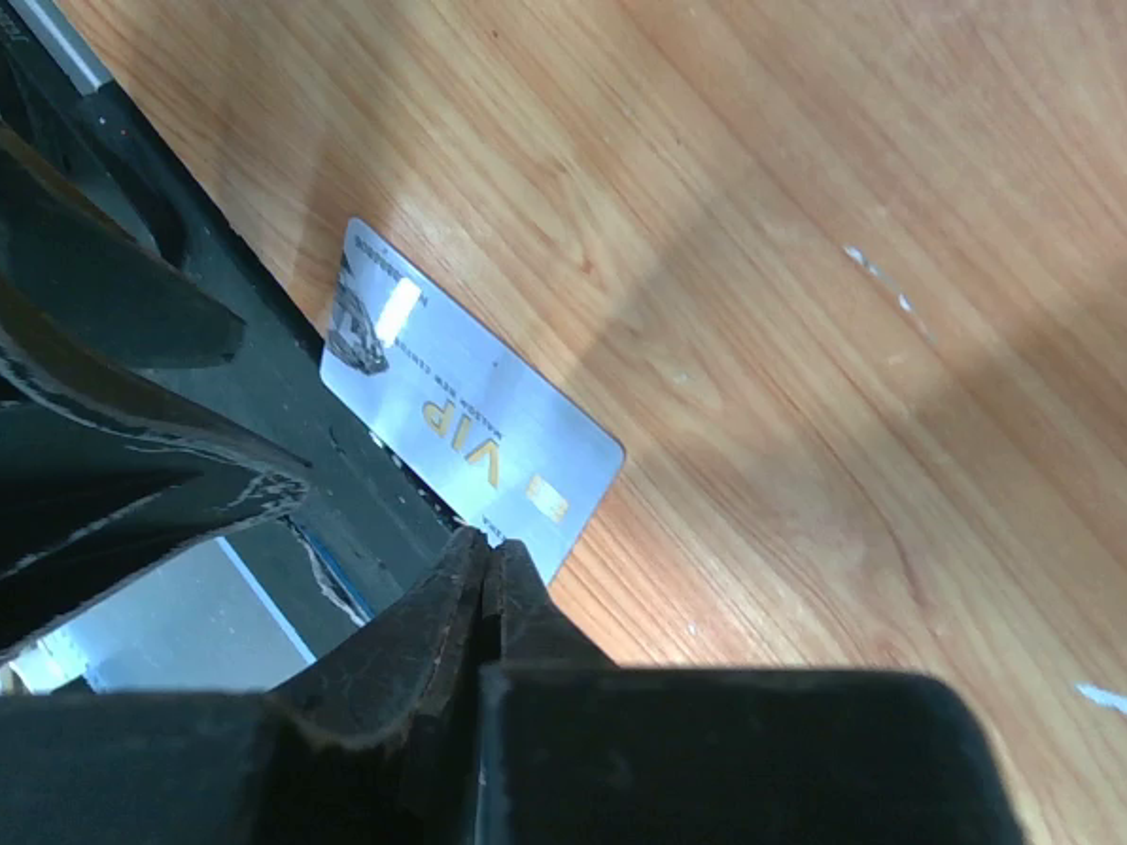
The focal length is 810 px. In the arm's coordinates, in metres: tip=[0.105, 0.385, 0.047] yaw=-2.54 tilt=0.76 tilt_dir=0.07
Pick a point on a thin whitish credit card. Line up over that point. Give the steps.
Thin whitish credit card: at (515, 458)
Going straight down, the gripper lands at: (592, 474)
Offset right in the picture ≈ -0.021 m
Offset up in the picture ≈ -0.005 m
Picture right, in the arm's axes = (cos(yaw), sin(yaw)) = (cos(-2.54), sin(-2.54)) = (-0.824, -0.566)
Picture up, in the arm's axes = (-sin(yaw), cos(yaw)) = (0.566, -0.824)
Move = offset right × picture right + offset up × picture up = -0.021 × (-0.824, -0.566) + (-0.005) × (0.566, -0.824) = (0.014, 0.016) m
Target = tip + move = (0.105, 0.385) + (0.014, 0.016) = (0.119, 0.401) m
Length of the move = √(0.014² + 0.016²) = 0.021 m
Lined up already (within 0.02 m)? 0.021 ≥ 0.02, so no
